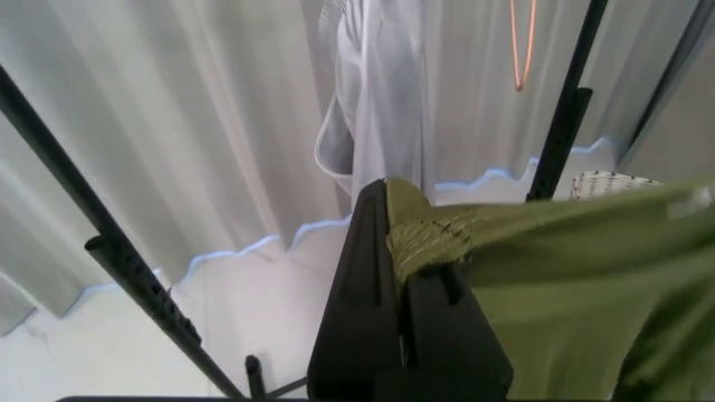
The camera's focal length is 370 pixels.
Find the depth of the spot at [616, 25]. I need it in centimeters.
127.6 centimeters
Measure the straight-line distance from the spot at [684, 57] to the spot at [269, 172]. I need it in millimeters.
1561 millimeters
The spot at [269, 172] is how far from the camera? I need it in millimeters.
1212 millimeters
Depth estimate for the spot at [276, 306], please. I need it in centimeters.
119.1 centimeters
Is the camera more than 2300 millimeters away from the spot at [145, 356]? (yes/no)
No
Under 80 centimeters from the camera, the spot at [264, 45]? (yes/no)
No
